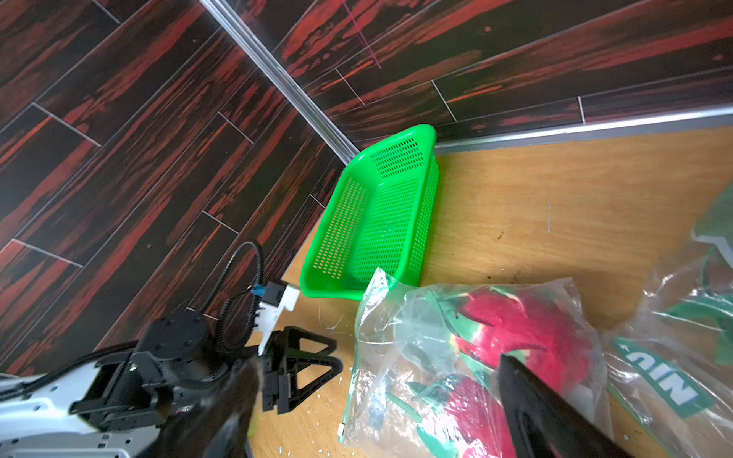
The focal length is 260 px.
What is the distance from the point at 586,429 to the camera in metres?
0.063

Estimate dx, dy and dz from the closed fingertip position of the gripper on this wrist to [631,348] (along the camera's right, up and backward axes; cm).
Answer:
(23.6, -5.3, -13.8)

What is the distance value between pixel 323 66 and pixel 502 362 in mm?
716

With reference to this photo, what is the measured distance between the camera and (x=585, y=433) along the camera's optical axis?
62 mm

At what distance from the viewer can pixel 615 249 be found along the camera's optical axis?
12.21 inches

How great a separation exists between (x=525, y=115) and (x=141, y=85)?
84.6 cm

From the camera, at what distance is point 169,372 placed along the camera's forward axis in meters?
0.278

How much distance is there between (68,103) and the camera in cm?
53.6

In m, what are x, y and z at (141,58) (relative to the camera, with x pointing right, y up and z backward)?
(-0.536, 0.366, -0.597)

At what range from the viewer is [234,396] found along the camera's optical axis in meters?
0.082

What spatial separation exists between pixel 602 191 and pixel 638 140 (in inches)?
3.52

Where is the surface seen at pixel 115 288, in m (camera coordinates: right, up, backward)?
(-0.618, -0.138, -0.617)

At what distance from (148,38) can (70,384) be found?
68.2 cm

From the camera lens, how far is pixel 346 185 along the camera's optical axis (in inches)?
26.03

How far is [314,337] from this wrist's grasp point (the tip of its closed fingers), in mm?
319

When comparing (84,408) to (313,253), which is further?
(313,253)

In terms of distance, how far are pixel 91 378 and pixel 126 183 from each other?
486 millimetres

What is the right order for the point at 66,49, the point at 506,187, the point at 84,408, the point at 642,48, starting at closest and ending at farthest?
the point at 84,408 < the point at 642,48 < the point at 506,187 < the point at 66,49

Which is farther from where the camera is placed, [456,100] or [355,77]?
[355,77]

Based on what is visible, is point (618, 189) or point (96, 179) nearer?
point (618, 189)

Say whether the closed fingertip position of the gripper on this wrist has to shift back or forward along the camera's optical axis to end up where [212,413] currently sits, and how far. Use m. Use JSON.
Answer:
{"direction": "back", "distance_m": 0.023}

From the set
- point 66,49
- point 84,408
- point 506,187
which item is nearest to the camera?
point 84,408

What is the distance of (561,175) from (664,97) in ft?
0.481

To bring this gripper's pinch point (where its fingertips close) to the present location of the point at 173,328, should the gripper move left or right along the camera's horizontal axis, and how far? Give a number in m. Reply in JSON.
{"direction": "left", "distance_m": 0.223}

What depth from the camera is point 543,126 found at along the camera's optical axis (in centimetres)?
47.8

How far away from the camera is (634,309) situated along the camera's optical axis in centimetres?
27.2

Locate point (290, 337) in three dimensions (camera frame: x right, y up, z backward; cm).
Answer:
(-11.4, -14.6, -36.3)
